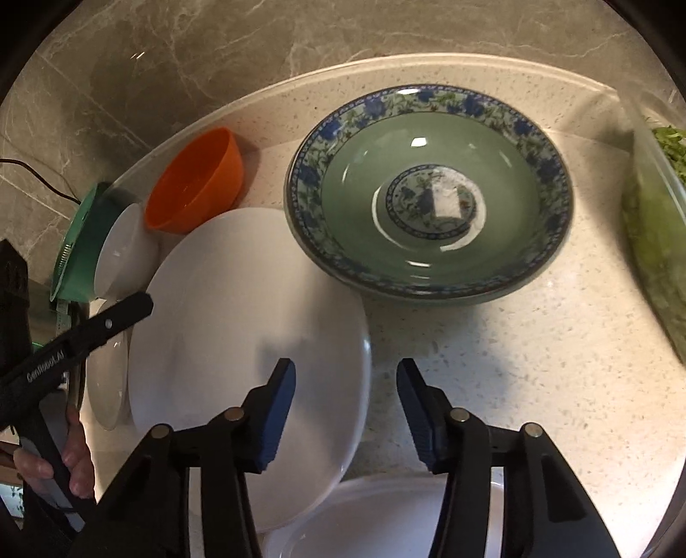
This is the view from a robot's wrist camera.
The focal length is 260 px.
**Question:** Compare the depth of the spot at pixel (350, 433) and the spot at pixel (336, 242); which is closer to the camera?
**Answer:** spot at pixel (350, 433)

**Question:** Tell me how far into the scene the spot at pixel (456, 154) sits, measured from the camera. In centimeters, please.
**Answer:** 14.8

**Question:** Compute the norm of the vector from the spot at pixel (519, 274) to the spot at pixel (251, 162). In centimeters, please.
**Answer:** 26.4

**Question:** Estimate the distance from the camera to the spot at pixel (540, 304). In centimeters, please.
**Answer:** 12.6

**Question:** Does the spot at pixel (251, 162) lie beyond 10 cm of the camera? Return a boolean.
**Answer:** True

